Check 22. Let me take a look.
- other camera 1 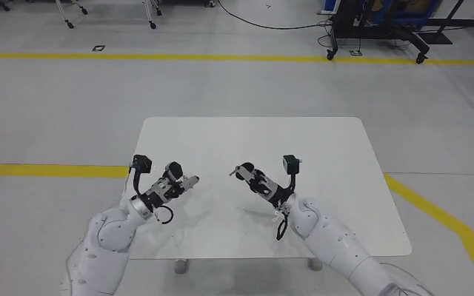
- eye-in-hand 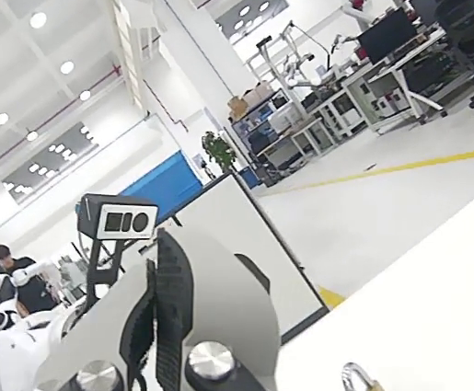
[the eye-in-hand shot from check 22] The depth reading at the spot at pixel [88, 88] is 6.17 meters.
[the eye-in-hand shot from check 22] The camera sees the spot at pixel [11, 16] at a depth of 4.14 meters.
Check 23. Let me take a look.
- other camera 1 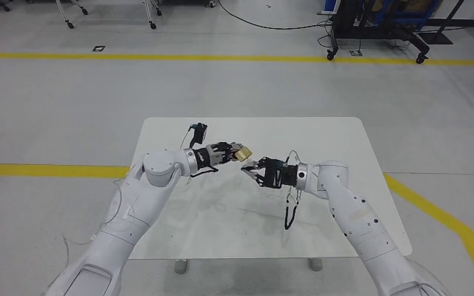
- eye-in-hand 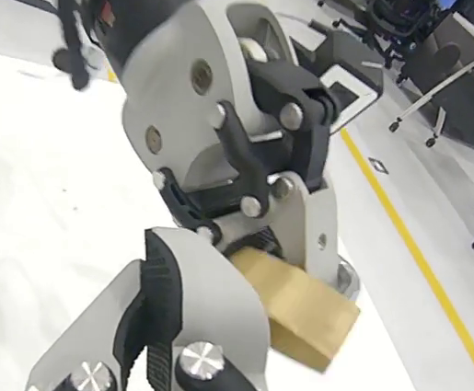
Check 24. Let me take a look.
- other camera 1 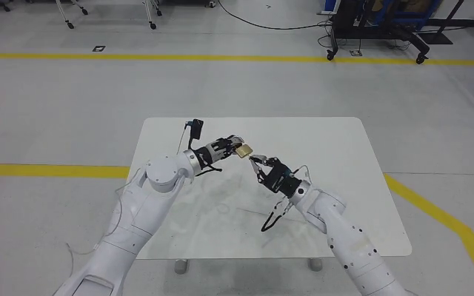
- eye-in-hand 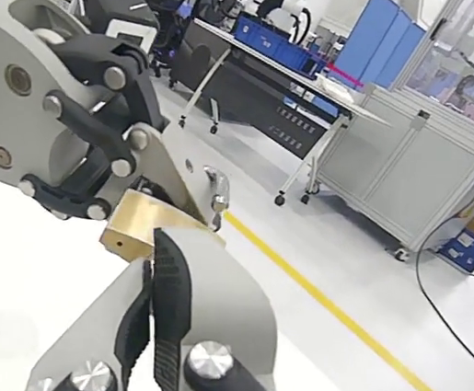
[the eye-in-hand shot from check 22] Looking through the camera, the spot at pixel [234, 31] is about 6.77 meters away.
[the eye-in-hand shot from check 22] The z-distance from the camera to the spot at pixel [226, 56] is 5.17 meters.
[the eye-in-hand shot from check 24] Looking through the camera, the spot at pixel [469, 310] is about 2.92 meters away.
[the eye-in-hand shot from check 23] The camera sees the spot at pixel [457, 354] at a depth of 1.93 meters.
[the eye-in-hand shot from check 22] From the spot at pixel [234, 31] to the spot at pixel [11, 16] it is 3.43 meters.
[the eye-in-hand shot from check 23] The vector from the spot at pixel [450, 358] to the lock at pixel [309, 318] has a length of 2.03 meters.
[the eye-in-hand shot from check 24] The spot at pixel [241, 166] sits 3.37 meters from the camera.
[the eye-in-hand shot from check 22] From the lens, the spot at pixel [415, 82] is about 5.34 meters away.
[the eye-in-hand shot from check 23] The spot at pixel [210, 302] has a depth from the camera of 0.09 meters.
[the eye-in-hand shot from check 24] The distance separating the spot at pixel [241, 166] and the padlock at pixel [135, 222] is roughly 3.22 meters.
